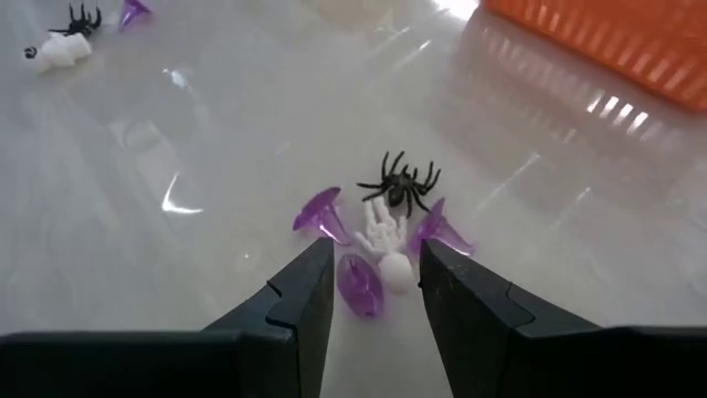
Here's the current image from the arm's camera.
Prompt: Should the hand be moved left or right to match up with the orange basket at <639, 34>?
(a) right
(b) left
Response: a

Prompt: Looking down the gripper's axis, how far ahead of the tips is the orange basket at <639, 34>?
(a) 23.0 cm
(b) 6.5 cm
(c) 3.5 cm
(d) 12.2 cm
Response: b

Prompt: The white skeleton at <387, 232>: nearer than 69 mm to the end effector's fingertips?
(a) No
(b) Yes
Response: b

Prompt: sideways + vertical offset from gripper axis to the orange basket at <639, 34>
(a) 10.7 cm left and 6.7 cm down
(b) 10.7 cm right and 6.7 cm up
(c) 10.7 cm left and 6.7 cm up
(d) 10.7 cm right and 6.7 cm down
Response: b

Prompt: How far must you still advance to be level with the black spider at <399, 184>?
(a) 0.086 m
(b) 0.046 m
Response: b

